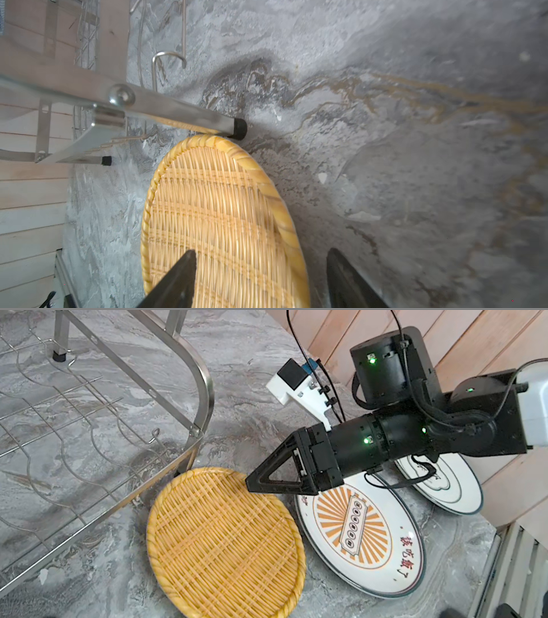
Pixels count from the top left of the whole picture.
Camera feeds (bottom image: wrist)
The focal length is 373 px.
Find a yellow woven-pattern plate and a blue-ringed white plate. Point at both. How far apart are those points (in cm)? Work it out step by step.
Yellow woven-pattern plate: pixel (225, 549), depth ≈ 40.1 cm
Blue-ringed white plate: pixel (447, 483), depth ≈ 67.3 cm
Difference across the image ≈ 38.5 cm
Depth difference = 67.3 − 40.1 = 27.2 cm
Straight-line distance = √(difference across the image² + depth difference²) = √(38.5² + 27.2²) = 47.1 cm
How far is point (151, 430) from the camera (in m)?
0.486
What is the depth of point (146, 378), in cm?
54.7
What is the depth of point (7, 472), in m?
0.373
